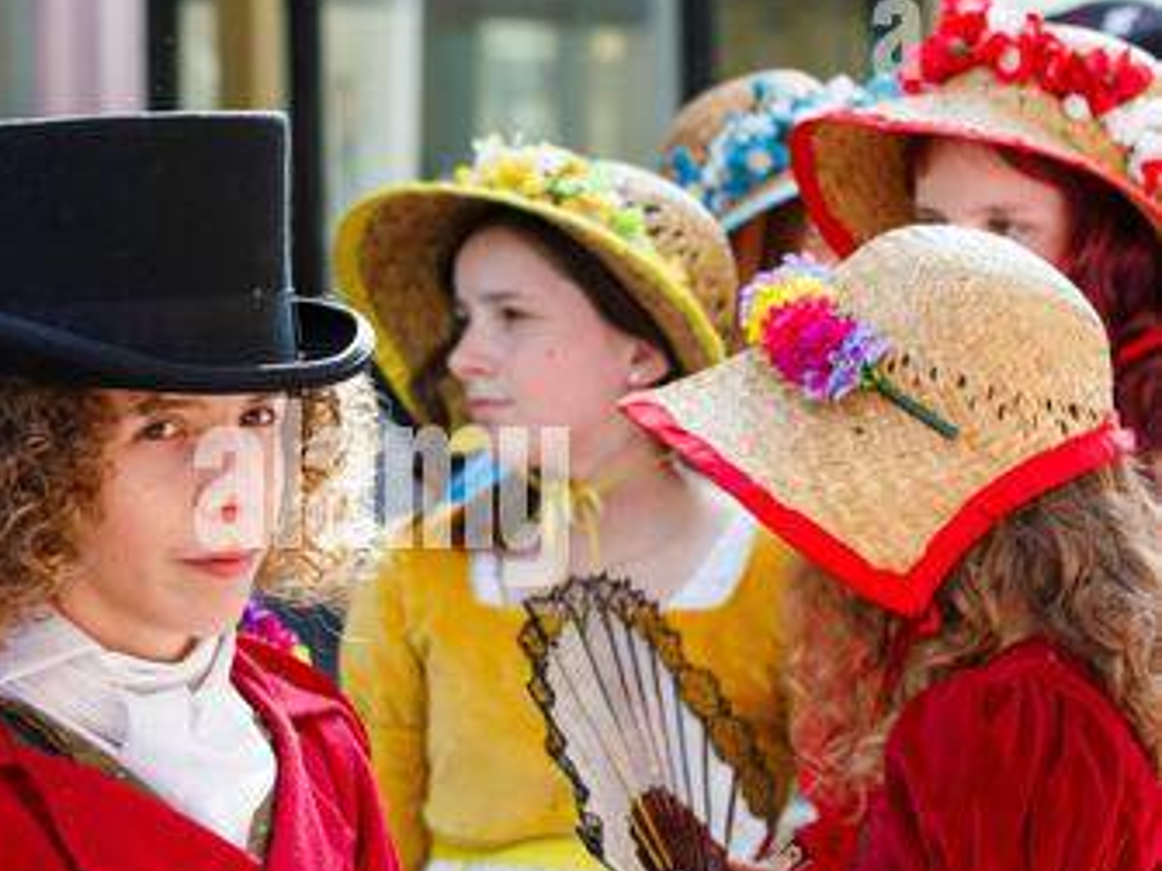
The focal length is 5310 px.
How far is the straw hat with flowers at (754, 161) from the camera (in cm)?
846.6
